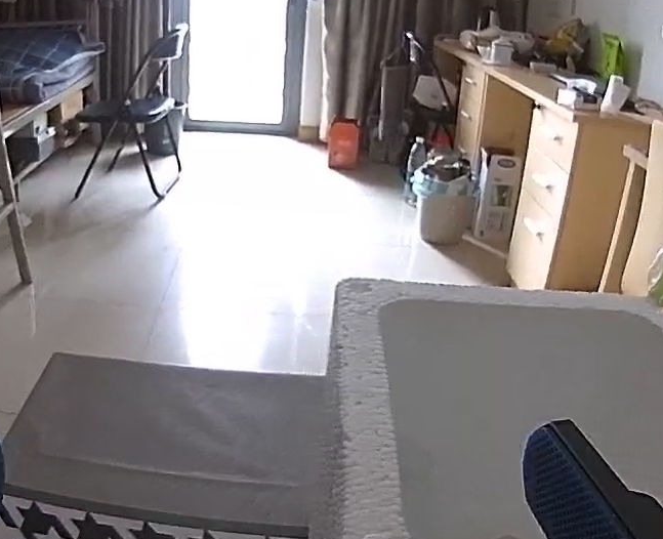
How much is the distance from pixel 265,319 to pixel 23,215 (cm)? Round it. 126 cm
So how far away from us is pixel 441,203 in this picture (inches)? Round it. 100 in
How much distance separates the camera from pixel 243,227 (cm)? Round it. 257 cm
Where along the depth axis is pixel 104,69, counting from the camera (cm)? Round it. 330 cm
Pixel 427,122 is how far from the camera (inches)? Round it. 122 in
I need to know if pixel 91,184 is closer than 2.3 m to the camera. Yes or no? No
